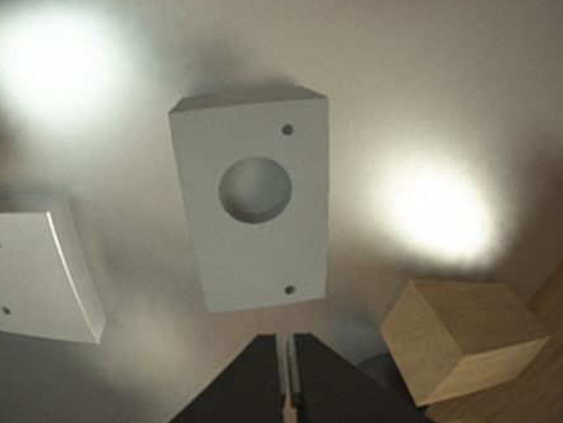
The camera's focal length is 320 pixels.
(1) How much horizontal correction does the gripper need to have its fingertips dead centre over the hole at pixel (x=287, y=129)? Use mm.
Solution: 52
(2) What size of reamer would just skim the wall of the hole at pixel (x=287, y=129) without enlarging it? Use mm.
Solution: 6
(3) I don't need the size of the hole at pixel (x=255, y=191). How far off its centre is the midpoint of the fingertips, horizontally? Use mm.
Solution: 18
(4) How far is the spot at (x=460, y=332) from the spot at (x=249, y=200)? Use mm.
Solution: 210
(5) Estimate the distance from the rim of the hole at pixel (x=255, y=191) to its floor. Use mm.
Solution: 12
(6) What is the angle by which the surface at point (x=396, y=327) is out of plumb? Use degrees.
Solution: 0
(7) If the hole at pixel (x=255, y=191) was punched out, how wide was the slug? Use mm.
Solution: 38
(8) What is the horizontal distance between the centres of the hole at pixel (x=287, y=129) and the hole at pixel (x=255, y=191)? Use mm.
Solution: 35
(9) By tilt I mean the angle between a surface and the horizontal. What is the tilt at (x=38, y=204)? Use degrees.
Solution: 90
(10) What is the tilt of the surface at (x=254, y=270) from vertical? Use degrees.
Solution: 90
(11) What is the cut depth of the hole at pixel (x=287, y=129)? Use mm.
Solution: 4
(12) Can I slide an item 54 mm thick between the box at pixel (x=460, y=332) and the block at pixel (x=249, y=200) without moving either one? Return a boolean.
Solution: True
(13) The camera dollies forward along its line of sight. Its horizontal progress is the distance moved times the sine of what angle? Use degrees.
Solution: 30
